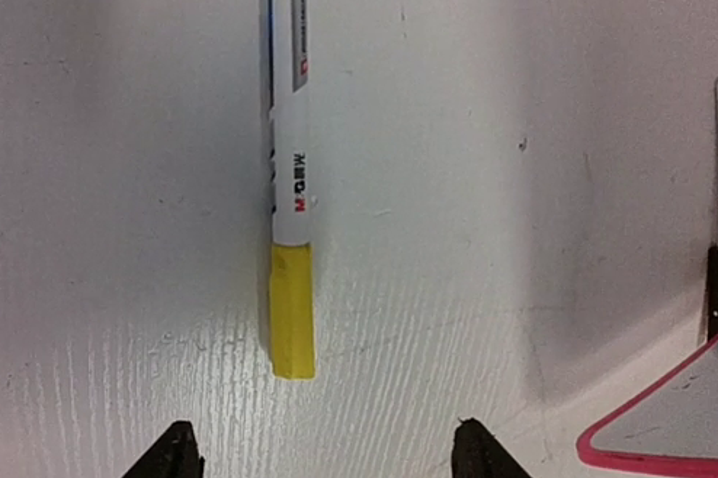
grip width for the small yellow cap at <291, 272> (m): 0.011
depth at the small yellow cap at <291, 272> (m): 0.134
